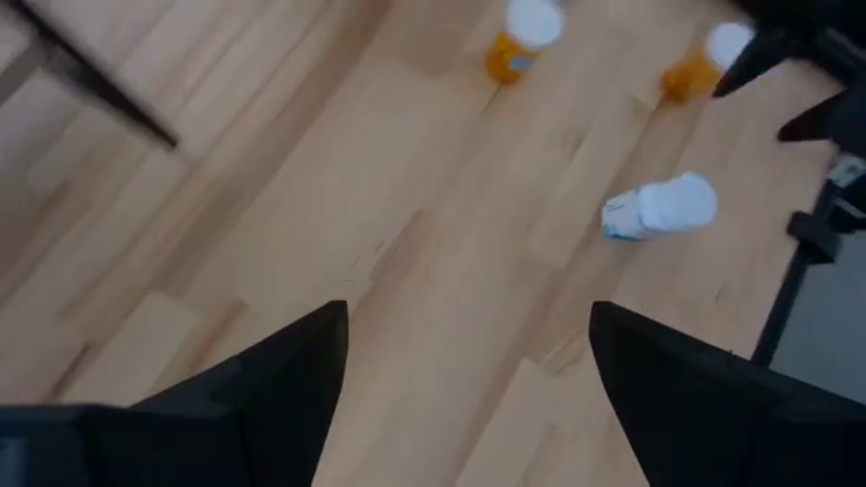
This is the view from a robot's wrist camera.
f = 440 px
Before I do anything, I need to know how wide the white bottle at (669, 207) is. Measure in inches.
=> 1.5 in
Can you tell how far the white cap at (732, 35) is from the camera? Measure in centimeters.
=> 37.0 cm
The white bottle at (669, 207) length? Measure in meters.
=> 0.088 m
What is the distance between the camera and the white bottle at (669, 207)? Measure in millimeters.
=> 319 mm
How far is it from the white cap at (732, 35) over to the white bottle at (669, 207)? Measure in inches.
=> 7.1 in
